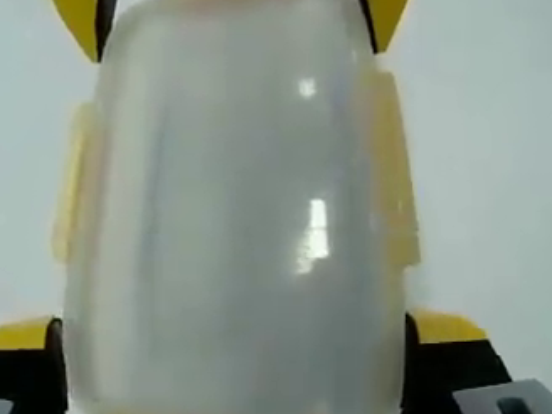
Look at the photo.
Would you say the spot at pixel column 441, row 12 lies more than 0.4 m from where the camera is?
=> No
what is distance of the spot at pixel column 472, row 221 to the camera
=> 16.1 cm
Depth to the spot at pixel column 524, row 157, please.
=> 16.4 cm
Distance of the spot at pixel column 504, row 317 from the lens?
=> 14.8 cm
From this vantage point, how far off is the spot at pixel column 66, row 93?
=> 20.6 cm
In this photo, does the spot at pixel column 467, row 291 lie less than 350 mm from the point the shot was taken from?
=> Yes
